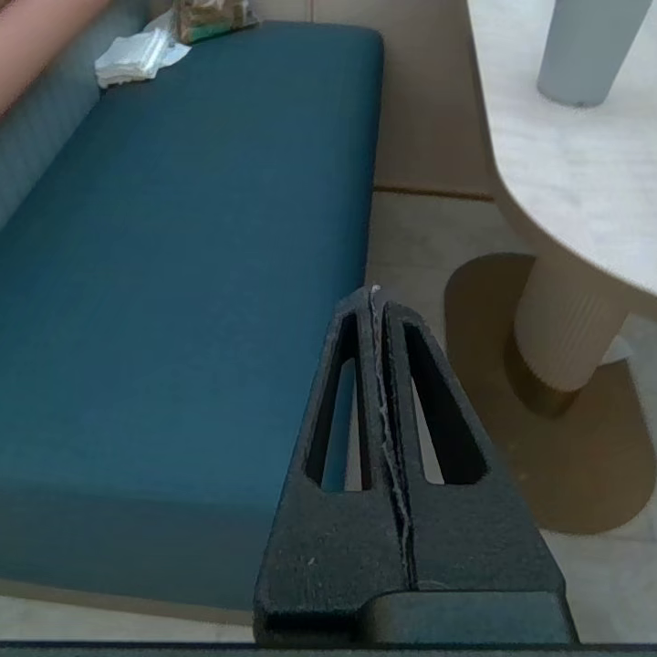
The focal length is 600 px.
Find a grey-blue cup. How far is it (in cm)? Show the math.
Position in the image: (587, 76)
Edges: (548, 38), (625, 56)
Span in the image = √((625 - 548)² + (56 - 38)²) = 79 px
Physical span ≈ 5.9 cm
Depth = focal length × physical span / span in the image = 600 × 5.9 / 79 = 44.8 cm
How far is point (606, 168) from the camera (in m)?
0.409
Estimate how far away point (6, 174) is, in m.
0.764
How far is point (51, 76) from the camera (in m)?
0.867
